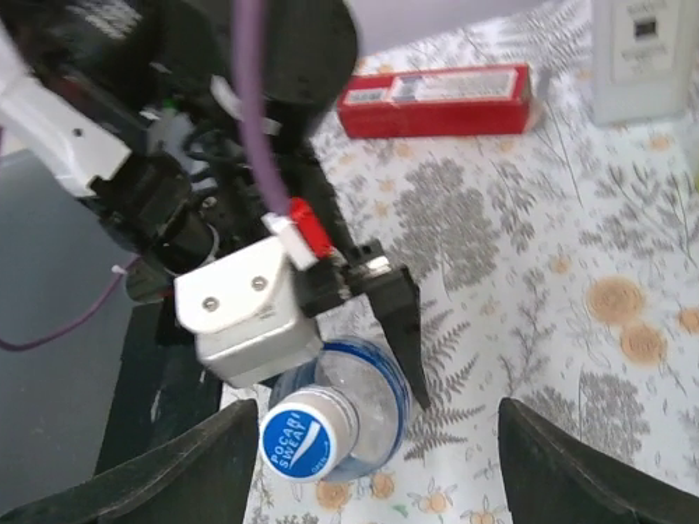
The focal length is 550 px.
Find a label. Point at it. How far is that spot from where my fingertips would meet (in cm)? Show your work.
Where the fingertips would meet: pixel (377, 412), depth ~ 14.9 cm
Label: pixel (643, 24), depth ~ 39.6 cm
Ahead = object depth - fingertip depth = 39.6 - 14.9 = 24.7 cm
Right of the fingertips ~ 19.2 cm
Down from the fingertips ~ -25.1 cm
Straight-line distance = sqrt(ahead**2 + right**2 + down**2) = sqrt(24.7**2 + 19.2**2 + (-25.1)**2) = 40.1 cm
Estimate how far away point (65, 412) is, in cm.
55.2
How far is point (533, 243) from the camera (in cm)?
45.6
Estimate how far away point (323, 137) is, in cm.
60.7
